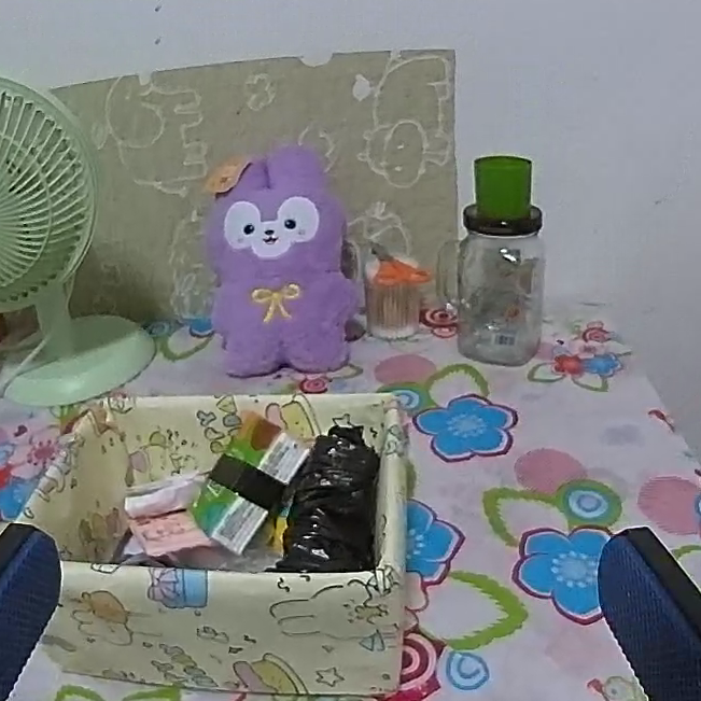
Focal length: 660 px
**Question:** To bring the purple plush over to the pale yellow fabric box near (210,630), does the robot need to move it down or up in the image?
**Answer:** Down.

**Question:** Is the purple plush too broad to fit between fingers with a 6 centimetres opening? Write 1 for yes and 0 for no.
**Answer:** 1

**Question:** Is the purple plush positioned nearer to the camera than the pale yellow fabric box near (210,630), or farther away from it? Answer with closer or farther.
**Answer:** Farther.

